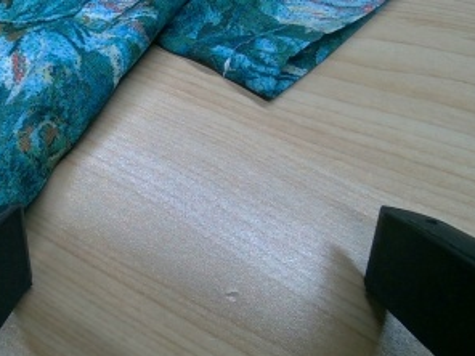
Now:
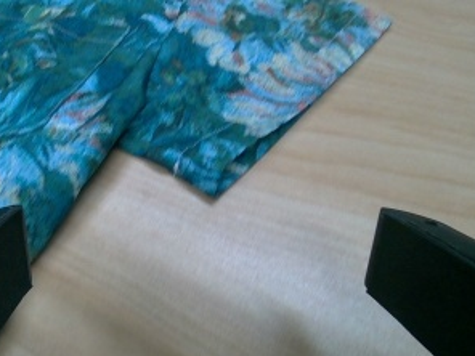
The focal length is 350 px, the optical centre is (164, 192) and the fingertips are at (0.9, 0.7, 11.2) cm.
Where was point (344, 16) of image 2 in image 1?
out of view
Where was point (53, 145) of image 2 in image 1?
[88, 31]
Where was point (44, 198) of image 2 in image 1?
[81, 79]
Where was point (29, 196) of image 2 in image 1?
[64, 75]
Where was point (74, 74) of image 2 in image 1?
out of view
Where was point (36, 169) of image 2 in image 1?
[71, 48]
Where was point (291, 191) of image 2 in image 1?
[357, 98]
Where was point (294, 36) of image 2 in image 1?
out of view
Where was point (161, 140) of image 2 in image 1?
[208, 39]
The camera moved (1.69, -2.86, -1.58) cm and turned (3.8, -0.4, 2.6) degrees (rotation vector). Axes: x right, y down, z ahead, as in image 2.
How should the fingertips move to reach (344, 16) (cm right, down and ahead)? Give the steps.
In image 1: out of view, so can't triangulate
Estimated depth ≈ 19.5 cm
Right of the camera = (x - centre x) * depth / focal length = (344 - 164) * 19.5 / 350 = 10.0 cm
Down from the camera = (y - centre y) * depth / focal length = (16 - 192) * 19.5 / 350 = -9.8 cm
From the fingertips = (right, down, depth) - fingertips = (10.0, -9.8, 19.5) - (0.9, 0.7, 11.2) = (9.1, -10.5, 8.3) cm
Between the fingers? no
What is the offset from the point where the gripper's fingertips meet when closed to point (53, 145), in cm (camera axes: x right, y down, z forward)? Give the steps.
In image 1: (88, 31)
Lens distortion: small
Corrected for the turn = (88, 31) rotated by (-3.8, 0.4, -2.6) degrees = (86, 62)
Shift in y = 62 - 145 = -83 px
Pixels from centre = 62 - 192 = -130 px
Depth = (focal length * move down - pixels from centre * move ahead) / shift = (350 * (-2.86) - (-130) * (-1.58)) / (-83) = (-1001 - 205.4) / (-83) = -1206.4 / (-83) = 14.5 cm
Right of the camera = (x - centre x) * depth / focal length = (53 - 164) * 14.5 / 350 = -4.6 cm
Down from the camera = (y - centre y) * depth / focal length = (145 - 192) * 14.5 / 350 = -1.9 cm
From the fingertips = (right, down, depth) - fingertips = (-4.6, -1.9, 14.5) - (0.9, 0.7, 11.2) = (-5.5, -2.6, 3.3) cm
Between the fingers? no
